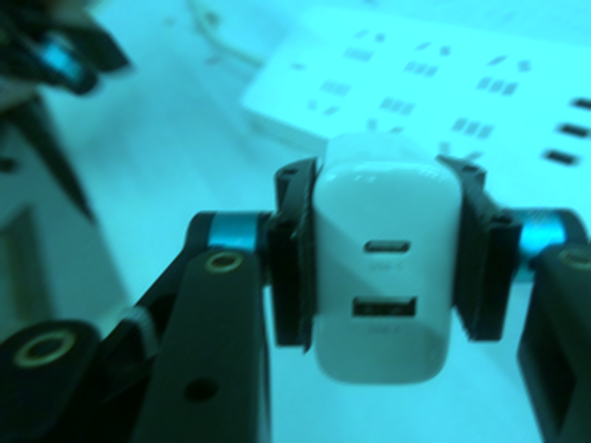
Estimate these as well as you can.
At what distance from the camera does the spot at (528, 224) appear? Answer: 8.4 cm
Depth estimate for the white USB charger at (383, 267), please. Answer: 9.4 cm
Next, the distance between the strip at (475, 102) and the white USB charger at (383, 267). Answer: 13.4 cm
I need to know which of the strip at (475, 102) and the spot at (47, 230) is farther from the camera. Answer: The spot at (47, 230)
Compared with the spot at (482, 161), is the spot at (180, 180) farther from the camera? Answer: Yes
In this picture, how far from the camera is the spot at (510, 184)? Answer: 16.8 cm
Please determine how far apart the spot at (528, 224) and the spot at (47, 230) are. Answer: 181.6 cm
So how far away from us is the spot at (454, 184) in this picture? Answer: 8.8 cm
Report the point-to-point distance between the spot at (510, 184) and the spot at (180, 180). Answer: 22.3 cm
